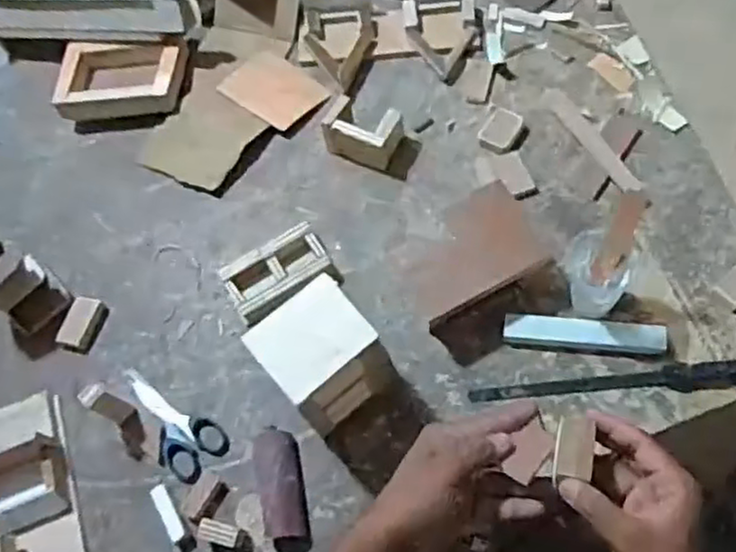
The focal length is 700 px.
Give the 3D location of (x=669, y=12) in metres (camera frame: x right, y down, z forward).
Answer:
(0.399, -0.348, 0.881)

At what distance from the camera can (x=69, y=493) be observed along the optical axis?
0.73m

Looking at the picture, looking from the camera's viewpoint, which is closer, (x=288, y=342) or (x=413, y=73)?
(x=288, y=342)

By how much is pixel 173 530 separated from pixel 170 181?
1.323 ft

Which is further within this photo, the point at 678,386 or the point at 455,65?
the point at 455,65

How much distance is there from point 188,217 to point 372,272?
0.23 metres

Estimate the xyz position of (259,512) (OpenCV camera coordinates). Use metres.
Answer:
(-0.102, 0.228, 0.693)

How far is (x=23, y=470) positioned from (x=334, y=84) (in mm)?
551

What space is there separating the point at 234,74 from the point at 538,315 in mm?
499

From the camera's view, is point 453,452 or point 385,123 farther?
point 385,123

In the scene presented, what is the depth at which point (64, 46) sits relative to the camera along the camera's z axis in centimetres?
94.6

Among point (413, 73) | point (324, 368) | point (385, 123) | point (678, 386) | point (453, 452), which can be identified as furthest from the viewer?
point (413, 73)

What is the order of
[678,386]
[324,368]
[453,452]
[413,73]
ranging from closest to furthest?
[453,452]
[324,368]
[678,386]
[413,73]

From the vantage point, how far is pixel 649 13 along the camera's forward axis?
2.910 ft

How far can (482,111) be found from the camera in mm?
863

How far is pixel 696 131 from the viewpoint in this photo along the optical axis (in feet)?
2.63

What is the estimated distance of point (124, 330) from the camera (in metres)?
0.80

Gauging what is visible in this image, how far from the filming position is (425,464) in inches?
20.44

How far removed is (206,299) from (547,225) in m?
0.40

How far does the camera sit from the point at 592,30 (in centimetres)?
89.4

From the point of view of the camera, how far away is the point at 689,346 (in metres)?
0.71

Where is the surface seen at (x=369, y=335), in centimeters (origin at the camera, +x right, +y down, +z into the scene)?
(0.3, 5.2, 61.7)

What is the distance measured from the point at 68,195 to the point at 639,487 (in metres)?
0.72
